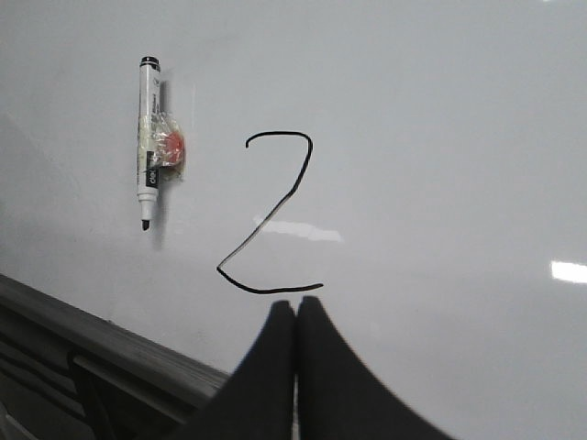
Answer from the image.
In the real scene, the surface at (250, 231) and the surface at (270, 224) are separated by 1.7 centimetres, point to point.
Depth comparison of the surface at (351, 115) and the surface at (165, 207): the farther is the surface at (165, 207).
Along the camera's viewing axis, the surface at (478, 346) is 22.0 centimetres out.
